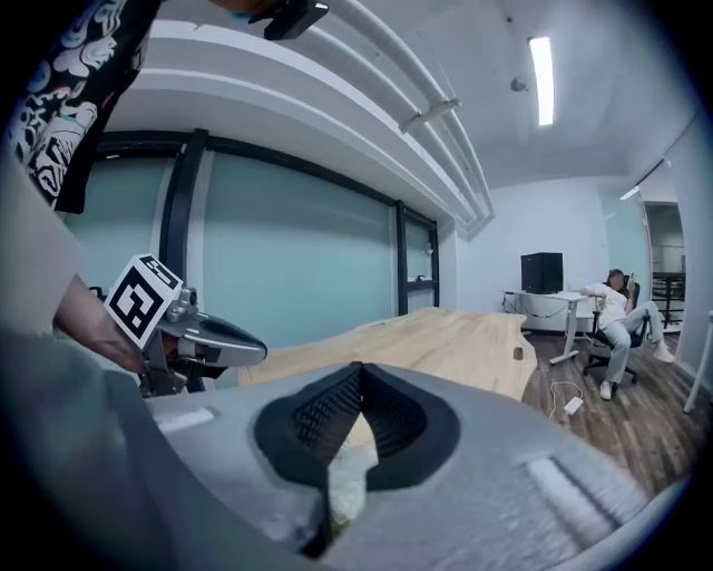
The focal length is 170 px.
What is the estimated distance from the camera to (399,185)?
135.1 centimetres

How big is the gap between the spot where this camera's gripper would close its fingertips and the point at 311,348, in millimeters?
596

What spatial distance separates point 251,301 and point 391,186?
140.8 cm

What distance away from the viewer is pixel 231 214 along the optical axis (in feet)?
2.478

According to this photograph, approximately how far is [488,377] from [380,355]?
13.57 inches

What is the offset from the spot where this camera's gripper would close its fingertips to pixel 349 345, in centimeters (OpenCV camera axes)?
(-3.9, 21.0, 55.6)

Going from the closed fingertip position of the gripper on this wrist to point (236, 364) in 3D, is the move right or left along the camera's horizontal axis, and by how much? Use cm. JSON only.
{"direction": "left", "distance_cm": 14.0}

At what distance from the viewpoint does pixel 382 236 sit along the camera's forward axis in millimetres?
1614

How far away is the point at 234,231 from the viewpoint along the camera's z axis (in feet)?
2.544

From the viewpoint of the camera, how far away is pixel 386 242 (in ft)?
5.420

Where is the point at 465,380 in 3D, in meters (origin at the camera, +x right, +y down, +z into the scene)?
(0.274, 0.262, 0.362)

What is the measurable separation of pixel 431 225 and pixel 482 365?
216.2cm

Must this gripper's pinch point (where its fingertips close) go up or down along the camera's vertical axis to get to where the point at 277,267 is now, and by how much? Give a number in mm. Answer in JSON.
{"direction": "up", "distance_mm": 135}

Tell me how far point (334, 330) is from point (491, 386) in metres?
1.068

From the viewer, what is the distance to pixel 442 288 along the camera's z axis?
231.0cm

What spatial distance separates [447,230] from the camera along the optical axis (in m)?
2.219

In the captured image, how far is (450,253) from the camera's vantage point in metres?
2.207

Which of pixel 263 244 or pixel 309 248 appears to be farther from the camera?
pixel 309 248

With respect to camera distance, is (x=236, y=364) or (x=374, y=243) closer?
(x=236, y=364)

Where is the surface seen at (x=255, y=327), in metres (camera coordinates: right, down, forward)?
(-0.600, 0.267, 0.859)

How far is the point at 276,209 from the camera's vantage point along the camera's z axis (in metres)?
0.932

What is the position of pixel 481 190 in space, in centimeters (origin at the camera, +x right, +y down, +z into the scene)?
(152.7, -114.1, 170.5)

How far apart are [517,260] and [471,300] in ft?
3.573

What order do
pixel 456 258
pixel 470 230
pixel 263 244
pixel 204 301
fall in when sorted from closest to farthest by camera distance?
pixel 204 301
pixel 263 244
pixel 456 258
pixel 470 230

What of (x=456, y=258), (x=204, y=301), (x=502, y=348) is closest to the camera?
(x=502, y=348)

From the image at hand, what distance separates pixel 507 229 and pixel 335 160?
10.050 feet

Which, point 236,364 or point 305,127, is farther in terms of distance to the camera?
point 305,127
